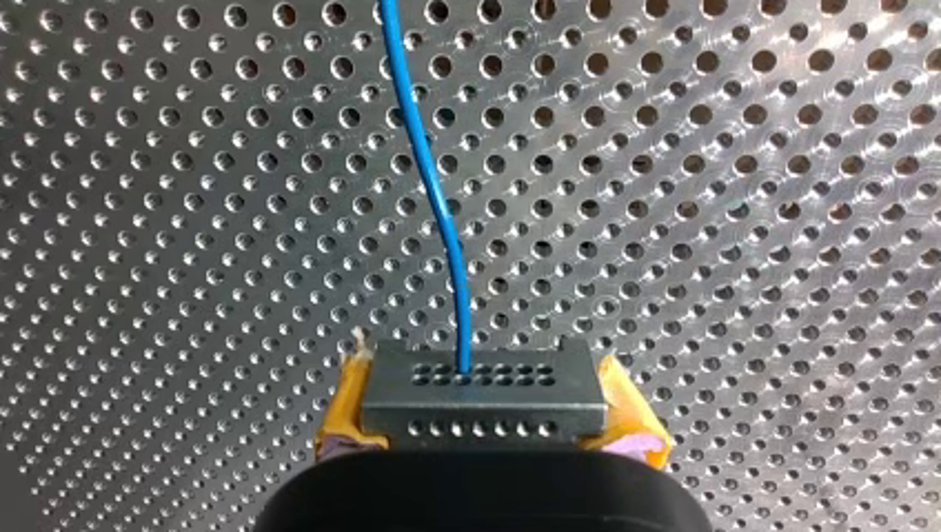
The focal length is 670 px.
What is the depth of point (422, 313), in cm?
33.1
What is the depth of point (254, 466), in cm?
40.3
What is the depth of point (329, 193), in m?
0.298
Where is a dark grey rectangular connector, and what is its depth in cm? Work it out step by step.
Position in the image: (527, 402)
Endpoints: (364, 395), (599, 392)
Size in pixels = sqrt((599 - 364)^2 + (395 - 392)^2) = 235 px
Actual size ≈ 4.2 cm
Distance from the camera = focal length * actual size / size in pixels = 670 * 4.2 / 235 = 12.0 cm
